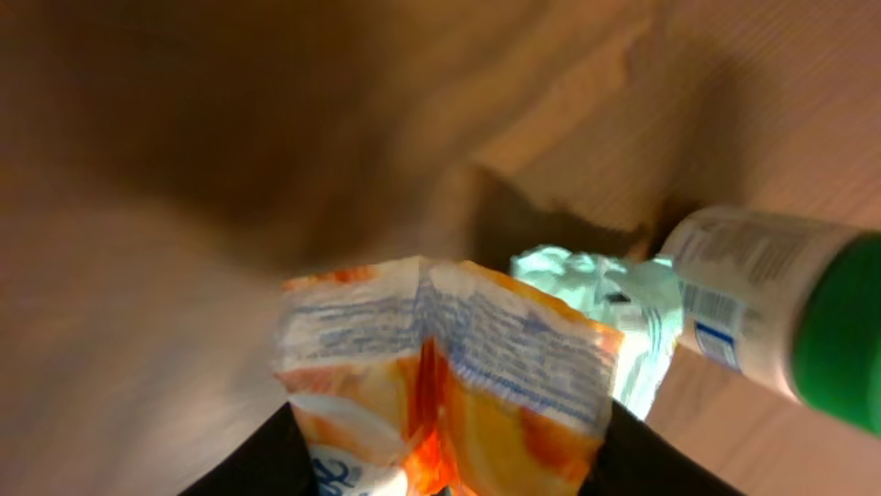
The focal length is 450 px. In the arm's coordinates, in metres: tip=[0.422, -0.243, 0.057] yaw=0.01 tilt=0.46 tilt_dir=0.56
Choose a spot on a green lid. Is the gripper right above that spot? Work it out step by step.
Green lid: at (836, 352)
Going straight down, the gripper lands at: (361, 311)
Offset right in the image: about 0.128 m
Offset up in the image: about -0.004 m
Image right, in the arm's axes = (cos(yaw), sin(yaw)) = (cos(0.01), sin(0.01)) = (1.000, 0.010)
Image up, in the arm's axes = (-sin(yaw), cos(yaw)) = (-0.010, 1.000)
Move = offset right * image right + offset up * image up = 0.128 * (1.000, 0.010) + (-0.004) * (-0.010, 1.000) = (0.128, -0.003) m
Target = tip + move = (0.422, -0.243) + (0.128, -0.003) = (0.550, -0.246) m
Distance to move = sqrt(0.128^2 + (-0.003)^2) = 0.128 m
Lined up (within 0.02 m)? 0.128 >= 0.02, so no
